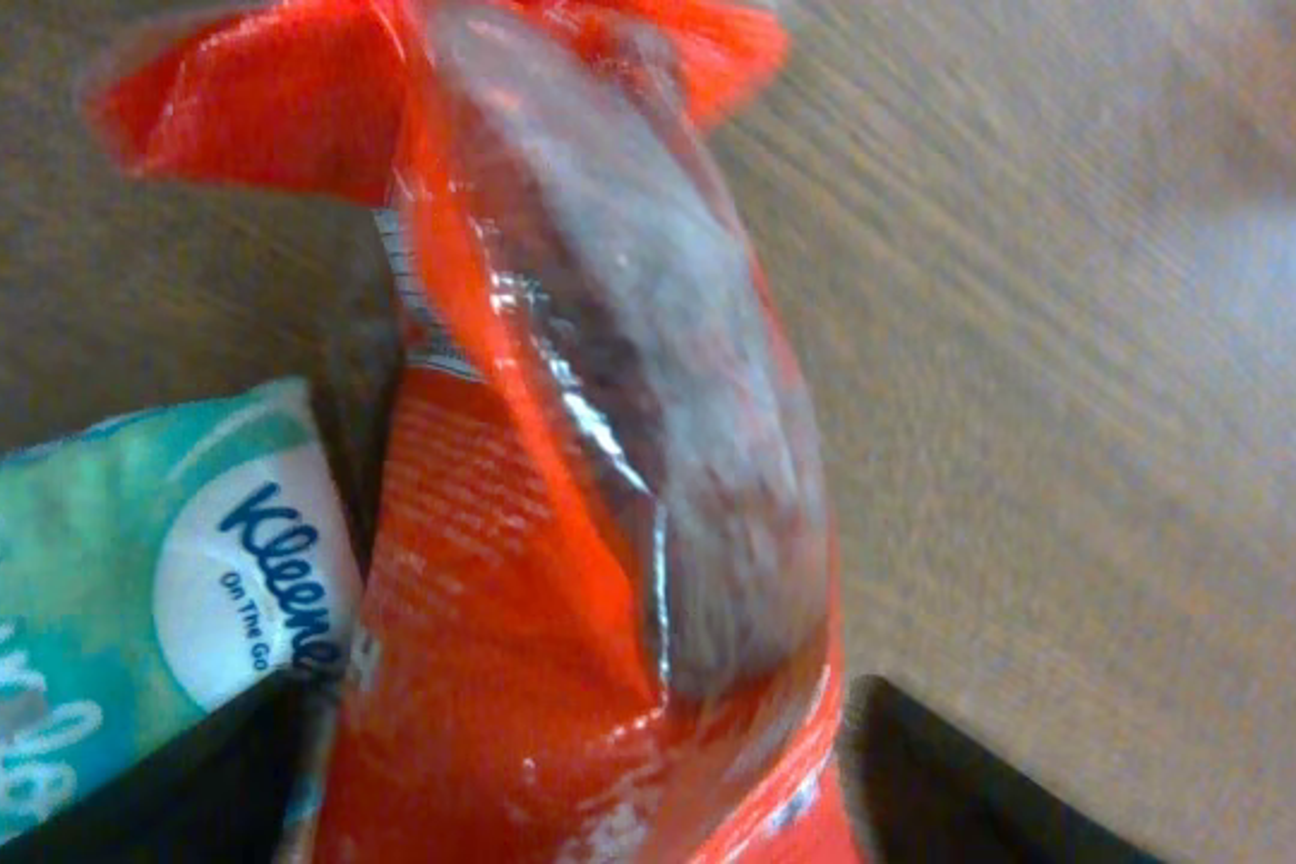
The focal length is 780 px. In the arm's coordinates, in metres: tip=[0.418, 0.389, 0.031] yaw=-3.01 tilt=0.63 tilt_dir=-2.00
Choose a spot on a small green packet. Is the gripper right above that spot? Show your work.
Small green packet: at (70, 589)
Going straight down, the gripper lands at: (572, 715)
Offset right in the image ≈ -0.055 m
Offset up in the image ≈ 0.016 m
Image right, in the arm's axes = (cos(yaw), sin(yaw)) = (cos(-3.01), sin(-3.01)) = (-0.991, -0.131)
Image up, in the arm's axes = (-sin(yaw), cos(yaw)) = (0.131, -0.991)
Move = offset right × image right + offset up × image up = -0.055 × (-0.991, -0.131) + 0.016 × (0.131, -0.991) = (0.057, -0.009) m
New position = tip + move = (0.418, 0.389) + (0.057, -0.009) = (0.475, 0.380) m
Length of the move = √(0.057² + (-0.009)²) = 0.058 m
Lined up (within 0.02 m)? 0.058 ≥ 0.02, so no
